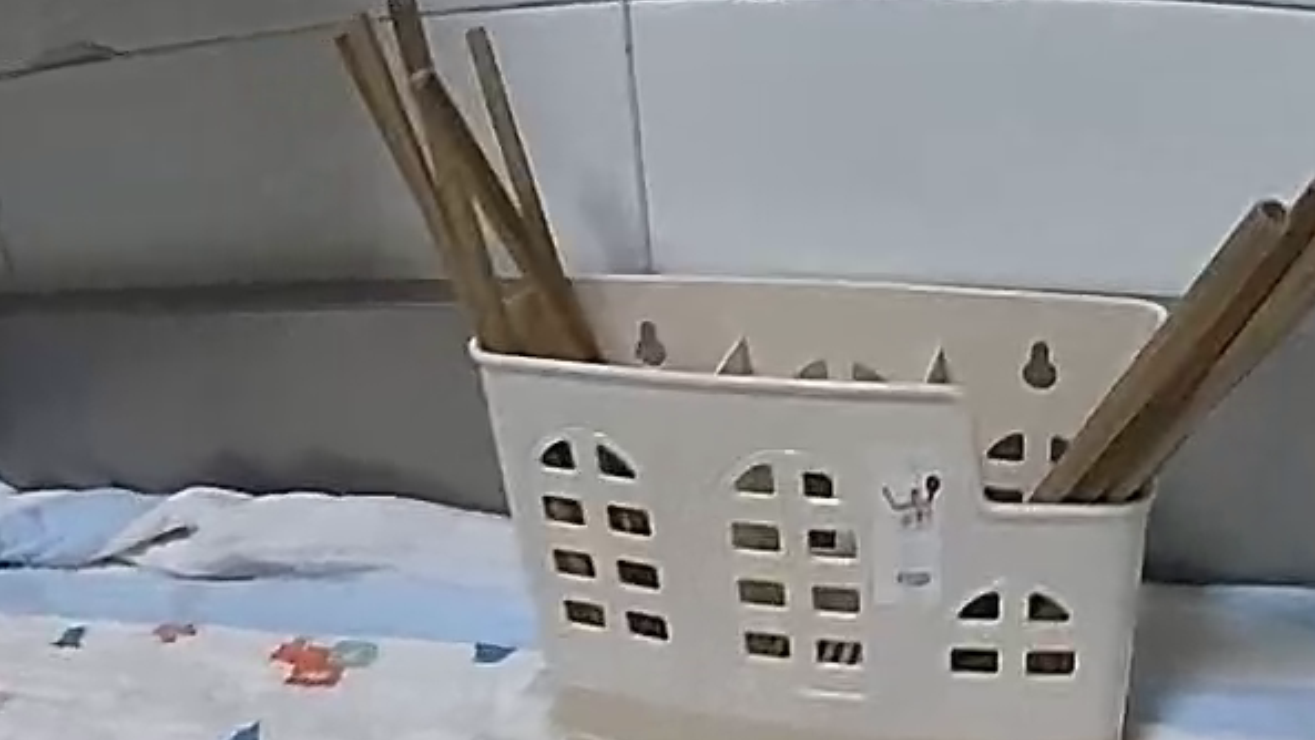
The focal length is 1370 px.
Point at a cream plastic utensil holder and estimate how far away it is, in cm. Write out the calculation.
Location: (775, 561)
Endpoints: (512, 515), (1141, 552)
Size in the image = sqrt((1141 - 512)^2 + (552 - 515)^2) = 630 px
Actual size ≈ 18.7 cm
Distance = focal length * actual size / size in the image = 1370 * 18.7 / 630 = 40.7 cm
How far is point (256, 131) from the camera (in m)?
0.501
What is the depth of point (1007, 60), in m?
0.443
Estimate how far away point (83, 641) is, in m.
0.507
